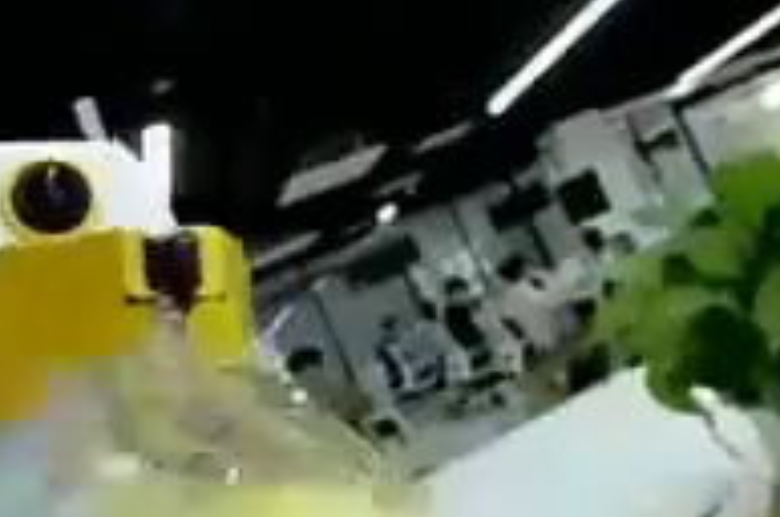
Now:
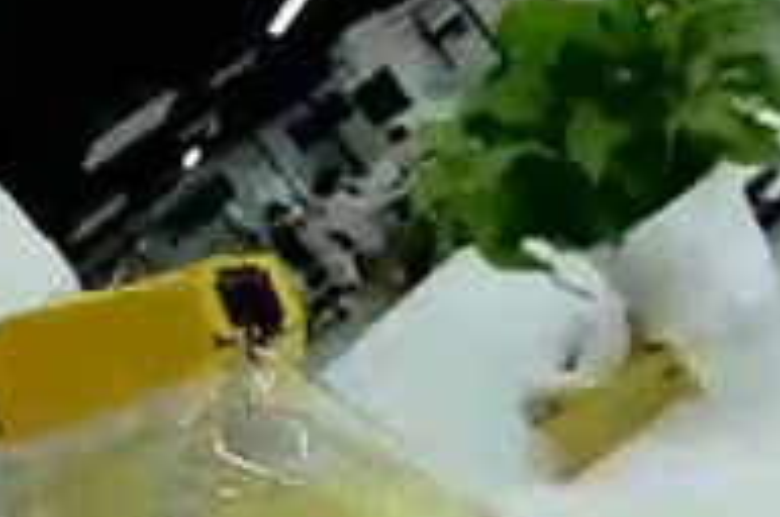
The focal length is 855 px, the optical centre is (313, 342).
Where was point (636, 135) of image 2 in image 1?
out of view
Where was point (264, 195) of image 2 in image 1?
[449, 267]
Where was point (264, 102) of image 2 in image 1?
[467, 175]
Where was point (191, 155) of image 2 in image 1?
[387, 211]
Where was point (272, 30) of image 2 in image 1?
[489, 108]
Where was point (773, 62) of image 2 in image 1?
out of view
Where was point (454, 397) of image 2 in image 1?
out of view
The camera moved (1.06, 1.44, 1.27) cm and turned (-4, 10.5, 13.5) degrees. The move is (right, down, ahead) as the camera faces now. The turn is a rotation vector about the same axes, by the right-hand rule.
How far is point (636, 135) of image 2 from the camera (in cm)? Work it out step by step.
Match in image 1: out of view, so can't triangulate
Depth ≈ 59.9 cm
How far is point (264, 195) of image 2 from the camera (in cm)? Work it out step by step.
Match in image 1: (449, 267)
Lens distortion: small
With the camera's turn undone = (449, 267) rotated by (4, -10.5, -13.5) degrees = (265, 196)
Shift in x = 265 − 264 = 1 px, too small to triangulate
Depth ≈ 568.6 cm
